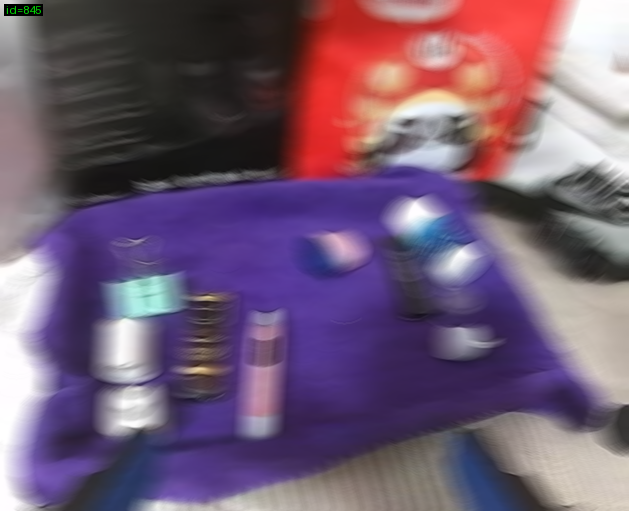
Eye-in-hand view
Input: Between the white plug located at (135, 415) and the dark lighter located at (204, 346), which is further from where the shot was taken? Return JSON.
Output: {"estimate": "dark lighter"}
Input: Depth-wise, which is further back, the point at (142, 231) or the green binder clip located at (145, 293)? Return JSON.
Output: {"estimate": "point at (142, 231)"}
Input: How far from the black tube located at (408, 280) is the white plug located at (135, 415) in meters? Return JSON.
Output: {"estimate_m": 0.210}
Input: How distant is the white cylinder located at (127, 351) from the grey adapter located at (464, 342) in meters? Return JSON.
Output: {"estimate_m": 0.214}
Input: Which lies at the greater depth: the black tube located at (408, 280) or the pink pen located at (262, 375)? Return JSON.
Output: {"estimate": "black tube"}
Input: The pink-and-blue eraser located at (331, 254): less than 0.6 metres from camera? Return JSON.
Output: {"estimate": true}
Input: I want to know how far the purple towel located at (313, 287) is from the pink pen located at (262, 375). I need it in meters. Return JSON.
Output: {"estimate_m": 0.089}
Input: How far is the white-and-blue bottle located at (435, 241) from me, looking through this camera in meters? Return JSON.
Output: {"estimate_m": 0.305}
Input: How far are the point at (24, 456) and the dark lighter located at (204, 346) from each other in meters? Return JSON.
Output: {"estimate_m": 0.132}
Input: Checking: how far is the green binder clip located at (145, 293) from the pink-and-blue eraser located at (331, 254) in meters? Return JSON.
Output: {"estimate_m": 0.134}
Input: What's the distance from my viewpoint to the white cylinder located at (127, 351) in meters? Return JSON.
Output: {"estimate_m": 0.212}
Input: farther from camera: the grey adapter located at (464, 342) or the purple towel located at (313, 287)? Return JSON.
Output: {"estimate": "purple towel"}
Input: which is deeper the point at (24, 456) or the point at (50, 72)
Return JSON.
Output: {"estimate": "point at (50, 72)"}
